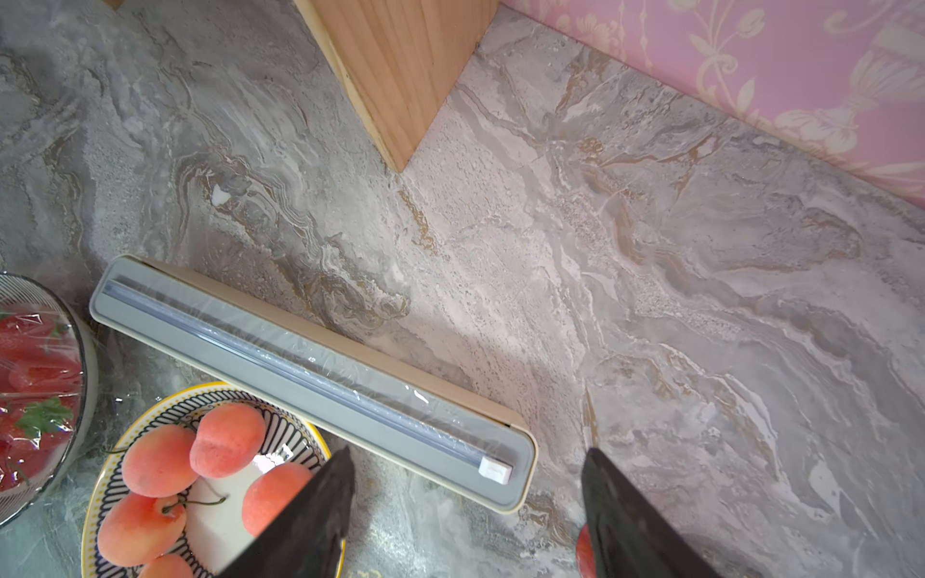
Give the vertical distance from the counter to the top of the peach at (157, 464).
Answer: 5.7 centimetres.
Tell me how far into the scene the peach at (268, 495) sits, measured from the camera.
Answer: 24.0 centimetres.
